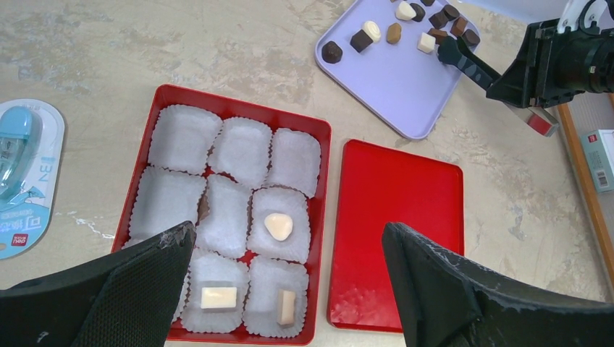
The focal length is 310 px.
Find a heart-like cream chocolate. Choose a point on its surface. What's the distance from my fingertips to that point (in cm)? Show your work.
Where the fingertips would meet: pixel (295, 229), depth: about 14.8 cm
Heart-like cream chocolate: pixel (279, 226), depth: about 36.5 cm
Ahead = object depth - fingertip depth = 36.5 - 14.8 = 21.7 cm
Right of the fingertips: about -3.0 cm
Down from the fingertips: about 3.4 cm
Straight-line distance = sqrt(ahead^2 + right^2 + down^2) = sqrt(21.7^2 + (-3.0)^2 + 3.4^2) = 22.2 cm
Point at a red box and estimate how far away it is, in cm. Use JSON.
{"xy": [234, 110], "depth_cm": 37.0}
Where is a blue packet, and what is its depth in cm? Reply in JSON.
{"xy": [22, 174], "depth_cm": 31.1}
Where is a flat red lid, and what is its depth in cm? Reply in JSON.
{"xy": [394, 188], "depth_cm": 44.9}
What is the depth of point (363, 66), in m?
0.488
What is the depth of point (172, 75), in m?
0.393
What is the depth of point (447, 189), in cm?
47.8
